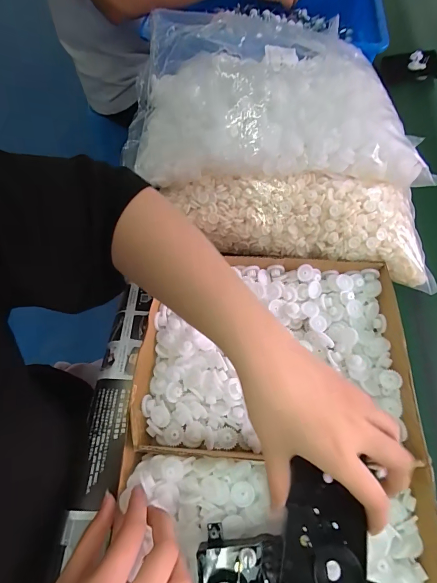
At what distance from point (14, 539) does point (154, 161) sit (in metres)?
0.43

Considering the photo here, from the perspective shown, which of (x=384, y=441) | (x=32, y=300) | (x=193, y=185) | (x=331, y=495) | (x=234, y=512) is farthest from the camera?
(x=193, y=185)

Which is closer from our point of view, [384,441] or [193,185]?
[384,441]

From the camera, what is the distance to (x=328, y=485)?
10.56 inches

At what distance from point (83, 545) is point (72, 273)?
0.732ft

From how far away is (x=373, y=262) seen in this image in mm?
362

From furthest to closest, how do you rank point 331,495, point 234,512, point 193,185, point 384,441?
point 193,185 > point 234,512 > point 331,495 > point 384,441

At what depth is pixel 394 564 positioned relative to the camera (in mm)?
270

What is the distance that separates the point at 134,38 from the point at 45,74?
0.38 m

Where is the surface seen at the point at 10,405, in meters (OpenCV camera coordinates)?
(-0.228, 0.125, 0.364)

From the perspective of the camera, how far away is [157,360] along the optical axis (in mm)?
357

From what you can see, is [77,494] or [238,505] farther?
[77,494]

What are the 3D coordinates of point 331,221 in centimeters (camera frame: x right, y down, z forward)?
(12.6, -7.8, 35.2)

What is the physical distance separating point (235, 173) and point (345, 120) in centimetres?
12.7

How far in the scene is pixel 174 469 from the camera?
29.2cm

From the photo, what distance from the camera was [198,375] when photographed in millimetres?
331

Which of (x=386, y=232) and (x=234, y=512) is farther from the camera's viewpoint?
(x=386, y=232)

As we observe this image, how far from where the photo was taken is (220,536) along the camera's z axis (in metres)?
0.28

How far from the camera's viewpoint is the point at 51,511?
0.36 metres

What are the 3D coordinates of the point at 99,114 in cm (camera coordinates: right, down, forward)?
(-32.0, -47.6, 85.1)

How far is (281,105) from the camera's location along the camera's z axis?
0.33 m

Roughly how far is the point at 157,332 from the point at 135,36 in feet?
1.97

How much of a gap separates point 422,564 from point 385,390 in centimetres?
13.6
